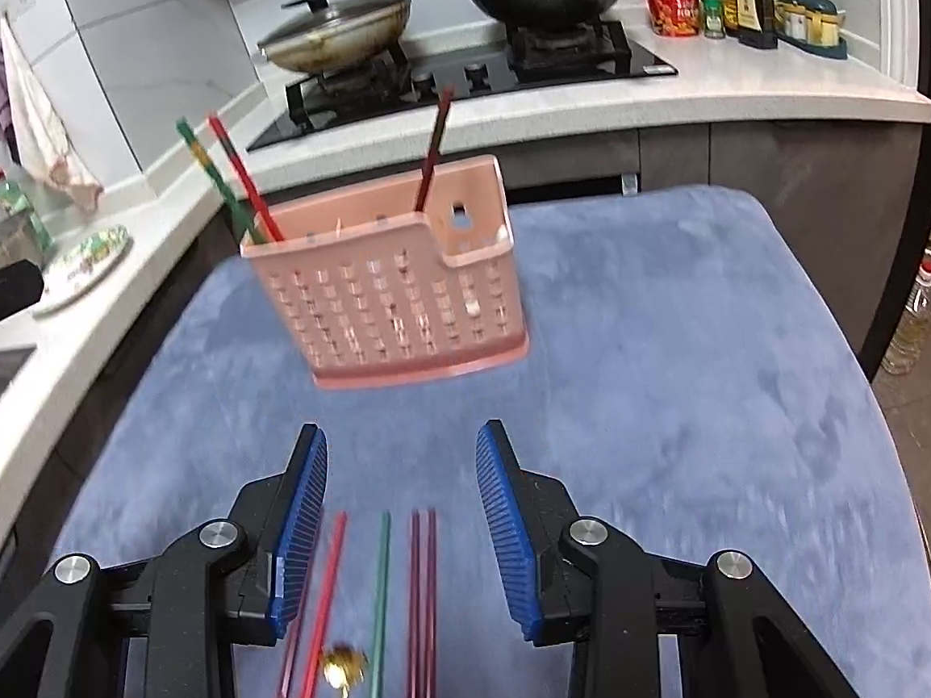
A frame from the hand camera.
The width of the pink perforated utensil holder is 0.179 m.
Out of the pink perforated utensil holder and the gold spoon, the one further from the camera is the pink perforated utensil holder.
The distance between the lens and the blue cloth is 0.342 m.
